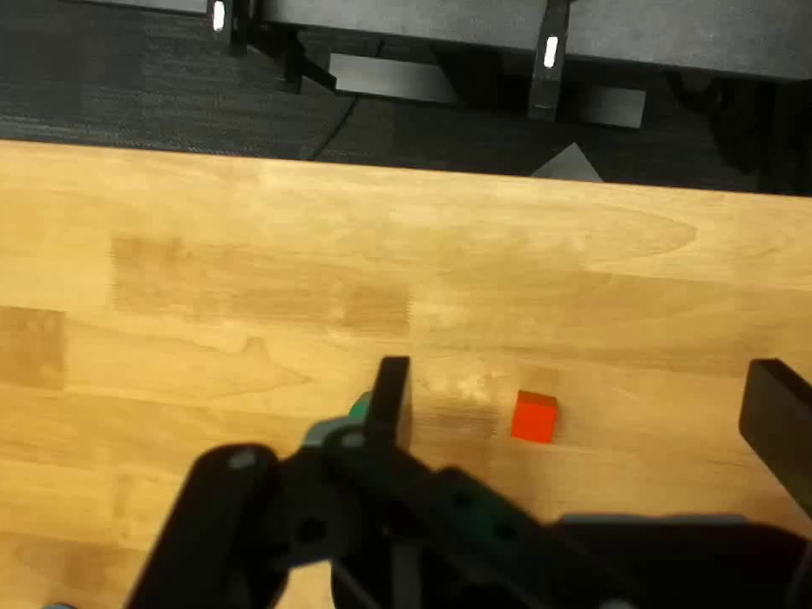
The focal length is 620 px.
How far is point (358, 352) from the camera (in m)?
0.542
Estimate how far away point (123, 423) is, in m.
0.584
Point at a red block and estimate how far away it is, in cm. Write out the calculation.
Position in the image: (535, 417)
Opposite edges: (530, 442), (539, 393)
Size in the image = √((539 − 530)² + (442 − 393)²) = 50 px
Physical size ≈ 4.0 cm
Depth = focal length × physical size ÷ size in the image = 620 × 4.0 ÷ 50 = 49.6 cm
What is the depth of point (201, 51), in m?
1.355
